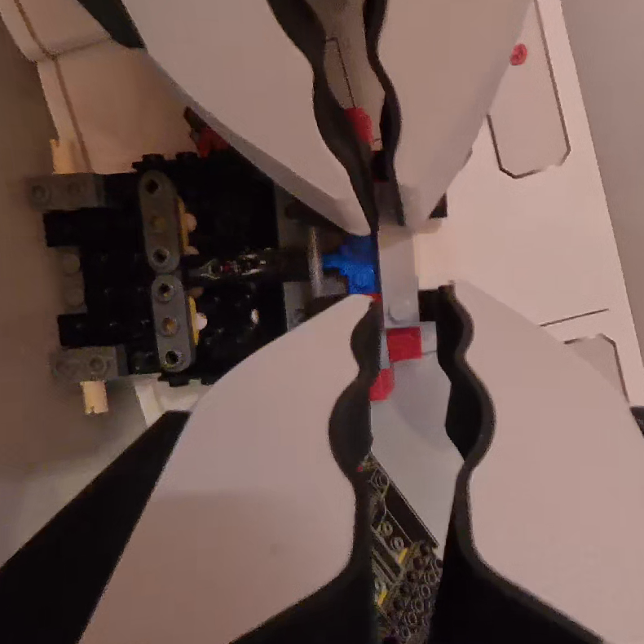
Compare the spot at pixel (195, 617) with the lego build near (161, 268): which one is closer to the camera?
spot at pixel (195, 617)
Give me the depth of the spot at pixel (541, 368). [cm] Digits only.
9.9
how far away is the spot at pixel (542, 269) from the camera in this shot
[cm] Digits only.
15.5
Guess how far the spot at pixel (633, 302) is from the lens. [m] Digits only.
0.151
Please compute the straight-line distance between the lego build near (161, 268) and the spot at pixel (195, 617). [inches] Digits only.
4.2
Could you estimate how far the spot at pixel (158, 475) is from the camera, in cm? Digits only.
8.8
